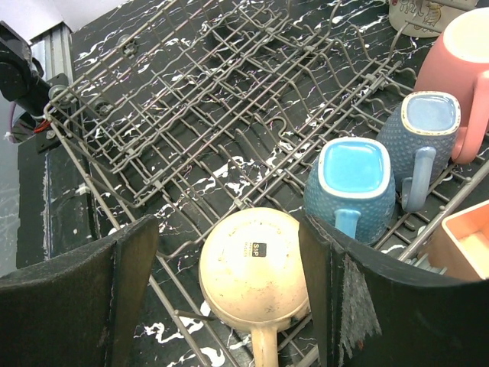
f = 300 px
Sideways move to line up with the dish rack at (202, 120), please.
left by 1.9 inches
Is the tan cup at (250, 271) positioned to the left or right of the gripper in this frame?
right
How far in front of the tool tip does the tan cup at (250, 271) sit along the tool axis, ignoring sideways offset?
approximately 0.2 inches
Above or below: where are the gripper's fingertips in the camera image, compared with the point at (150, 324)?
above
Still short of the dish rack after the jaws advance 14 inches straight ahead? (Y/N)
N
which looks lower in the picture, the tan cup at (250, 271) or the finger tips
the tan cup at (250, 271)
